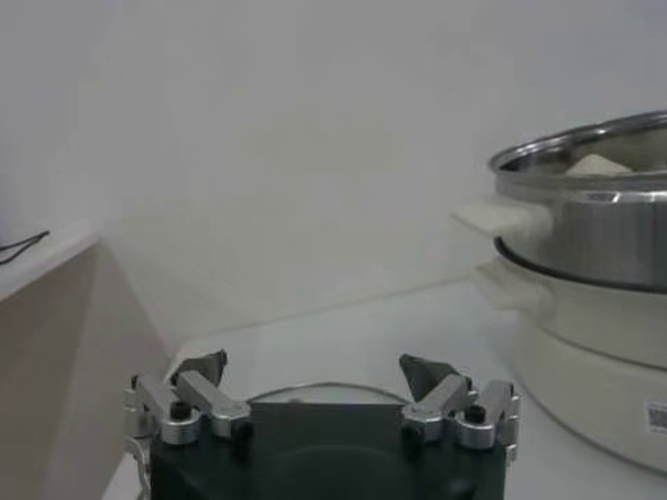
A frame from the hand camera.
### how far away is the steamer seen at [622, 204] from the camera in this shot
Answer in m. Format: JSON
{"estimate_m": 0.283}

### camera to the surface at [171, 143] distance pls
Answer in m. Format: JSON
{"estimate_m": 0.621}

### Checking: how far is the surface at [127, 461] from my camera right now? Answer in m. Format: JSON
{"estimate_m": 0.457}

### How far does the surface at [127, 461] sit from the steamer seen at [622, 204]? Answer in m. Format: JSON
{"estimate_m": 0.500}

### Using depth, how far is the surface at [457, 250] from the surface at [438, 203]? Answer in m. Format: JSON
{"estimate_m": 0.081}

